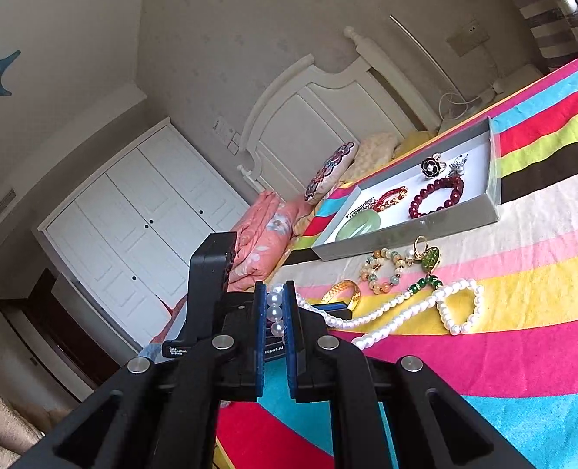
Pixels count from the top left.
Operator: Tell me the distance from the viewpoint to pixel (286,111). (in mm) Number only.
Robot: 1444
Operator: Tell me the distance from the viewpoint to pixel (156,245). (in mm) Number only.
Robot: 2178
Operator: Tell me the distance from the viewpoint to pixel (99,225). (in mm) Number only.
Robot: 1963
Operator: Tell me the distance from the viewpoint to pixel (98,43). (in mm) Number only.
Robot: 1402
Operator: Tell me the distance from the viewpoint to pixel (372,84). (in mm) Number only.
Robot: 1024
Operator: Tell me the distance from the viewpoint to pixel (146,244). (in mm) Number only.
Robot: 2141
